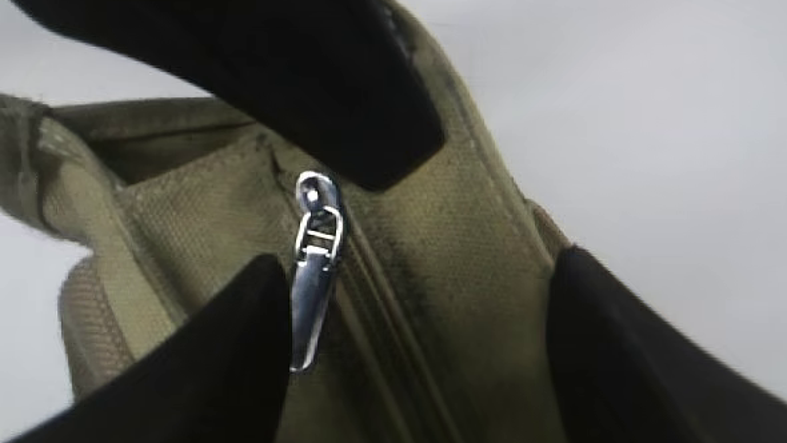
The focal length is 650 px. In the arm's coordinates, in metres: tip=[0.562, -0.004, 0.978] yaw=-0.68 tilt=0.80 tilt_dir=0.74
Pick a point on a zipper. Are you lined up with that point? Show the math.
Zipper: pixel (392, 342)
Going straight down, the gripper lands at: (406, 322)
Offset right in the image ~ -0.003 m
Offset up in the image ~ -0.005 m
Image right, in the arm's axes = (cos(yaw), sin(yaw)) = (cos(-0.68), sin(-0.68)) = (0.778, -0.629)
Image up, in the arm's axes = (-sin(yaw), cos(yaw)) = (0.629, 0.778)
Move = offset right * image right + offset up * image up = -0.003 * (0.778, -0.629) + (-0.005) * (0.629, 0.778) = (-0.005, -0.002) m
Goal = tip + move = (0.562, -0.004) + (-0.005, -0.002) = (0.557, -0.006) m
Distance to move = sqrt((-0.005)**2 + (-0.002)**2) = 0.005 m
Lined up (within 0.02 m)? 0.005 < 0.02, so yes
